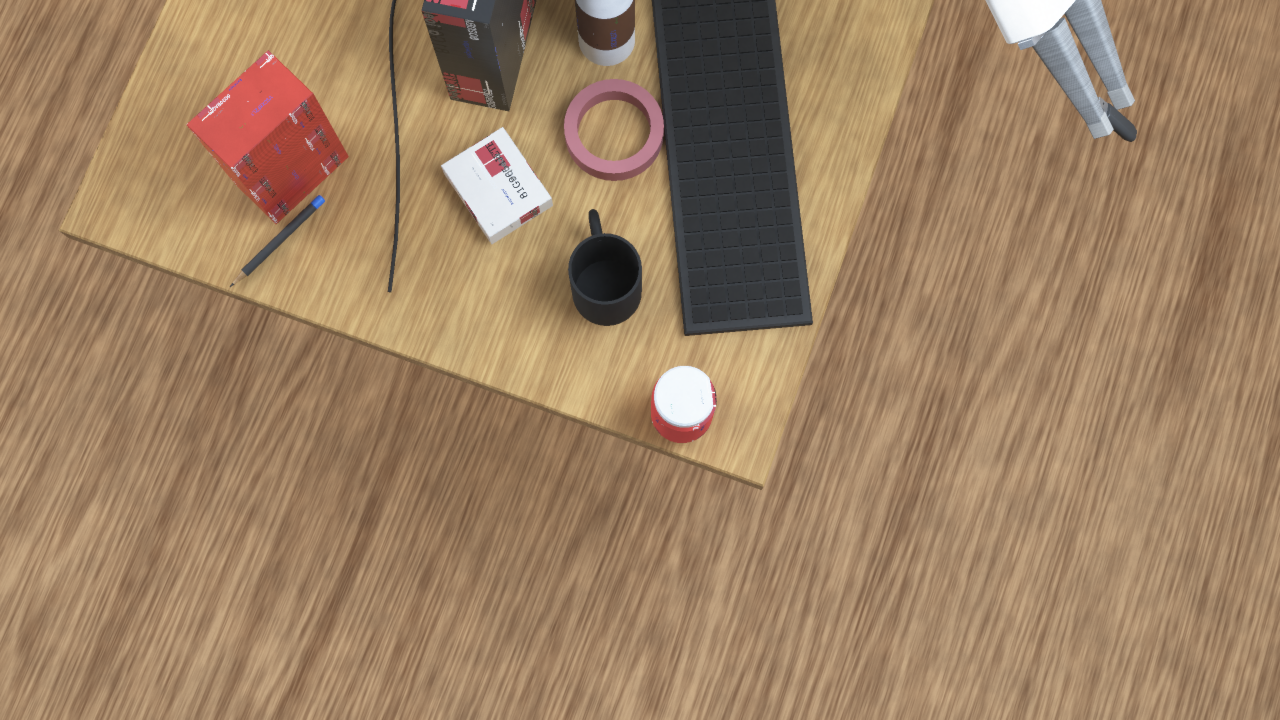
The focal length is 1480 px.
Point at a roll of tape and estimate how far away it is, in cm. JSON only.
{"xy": [606, 94], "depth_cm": 153.4}
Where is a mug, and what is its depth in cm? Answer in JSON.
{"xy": [605, 276], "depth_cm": 150.7}
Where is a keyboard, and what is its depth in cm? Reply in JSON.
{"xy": [730, 166], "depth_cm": 151.8}
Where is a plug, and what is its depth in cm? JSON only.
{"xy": [1119, 122], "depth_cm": 115.3}
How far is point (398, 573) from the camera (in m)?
2.159
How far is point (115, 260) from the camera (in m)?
2.257
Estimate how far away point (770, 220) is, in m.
1.506
